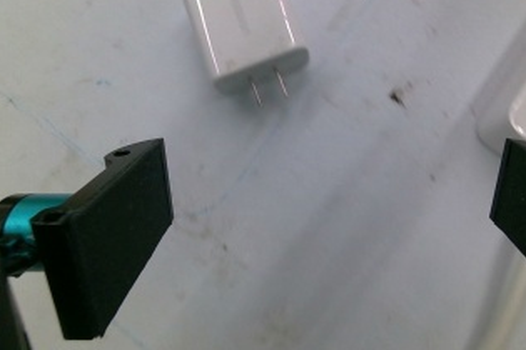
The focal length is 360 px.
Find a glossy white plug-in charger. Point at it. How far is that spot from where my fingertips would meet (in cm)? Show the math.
Where the fingertips would meet: pixel (329, 174), depth ≈ 11.4 cm
Glossy white plug-in charger: pixel (242, 20), depth ≈ 16.0 cm
Ahead = object depth - fingertip depth = 16.0 - 11.4 = 4.6 cm
Right of the fingertips ≈ -3.4 cm
Down from the fingertips ≈ -6.5 cm
Total distance = √(ahead² + right² + down²) = √(4.6² + (-3.4)² + (-6.5)²) = 8.7 cm
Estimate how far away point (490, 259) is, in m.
0.165
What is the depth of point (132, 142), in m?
0.186
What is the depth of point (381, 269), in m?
0.168
